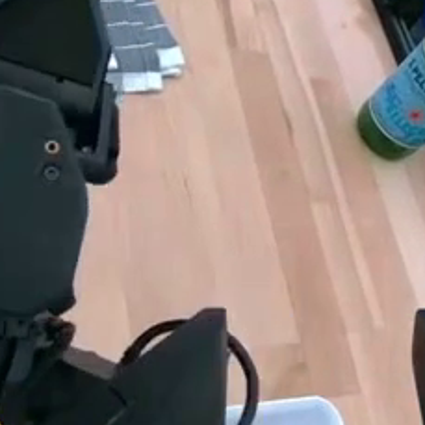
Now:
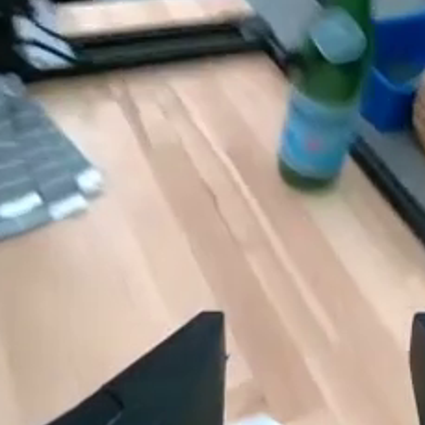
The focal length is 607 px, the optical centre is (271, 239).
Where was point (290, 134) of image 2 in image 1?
[392, 93]
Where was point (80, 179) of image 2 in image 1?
[161, 53]
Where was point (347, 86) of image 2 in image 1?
out of view
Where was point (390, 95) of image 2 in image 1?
hidden
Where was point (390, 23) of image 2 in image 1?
out of view
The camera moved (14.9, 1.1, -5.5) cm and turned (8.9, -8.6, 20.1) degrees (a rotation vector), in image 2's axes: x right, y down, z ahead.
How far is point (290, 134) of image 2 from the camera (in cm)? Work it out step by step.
Match in image 1: (392, 93)
Lens distortion: small
With the camera's turn undone = (392, 93) rotated by (-8.9, 8.6, -20.1) degrees = (441, 136)
Shift in x = 441 - 290 = 151 px
Pixels from centre = 441 - 271 = 170 px
Depth = (focal length * move right - pixels from centre * move ahead) / shift = (607 * 14.9 - 170 * (-5.5)) / 151 = (9044.3 - (-935)) / 151 = 9979.3 / 151 = 66.1 cm
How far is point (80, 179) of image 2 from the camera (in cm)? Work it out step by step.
Match in image 1: (161, 53)
Lens distortion: small
With the camera's turn undone = (161, 53) rotated by (-8.9, 8.6, -20.1) degrees = (215, 184)
Shift in x = 215 - 80 = 135 px
Pixels from centre = 215 - 271 = -56 px
Depth = (focal length * move right - pixels from centre * move ahead) / shift = (607 * 14.9 - (-56) * (-5.5)) / 135 = (9044.3 - 308) / 135 = 8736.3 / 135 = 64.7 cm
